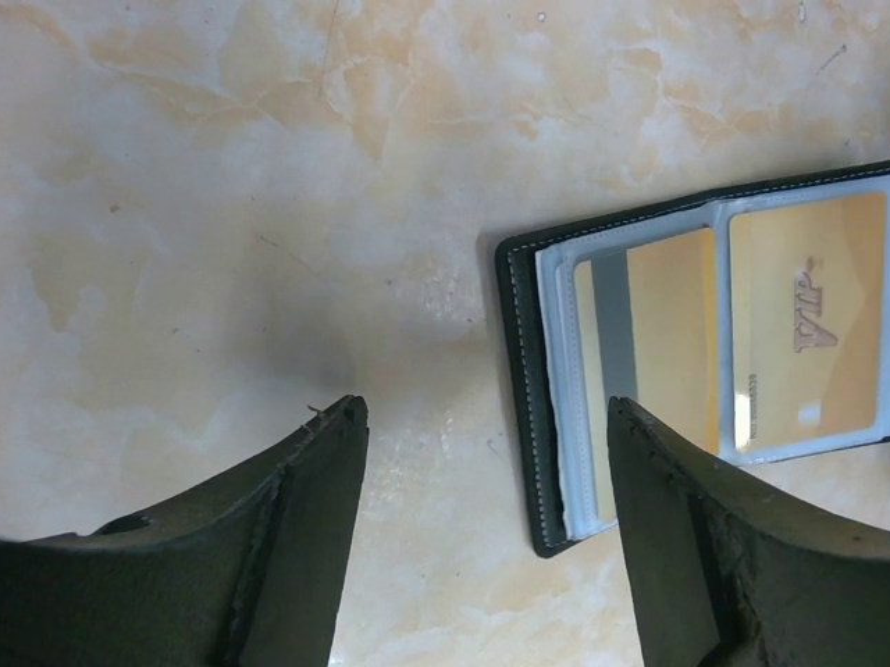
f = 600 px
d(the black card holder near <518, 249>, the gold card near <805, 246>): 103 mm
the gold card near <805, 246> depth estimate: 198 mm
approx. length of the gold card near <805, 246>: 85 mm
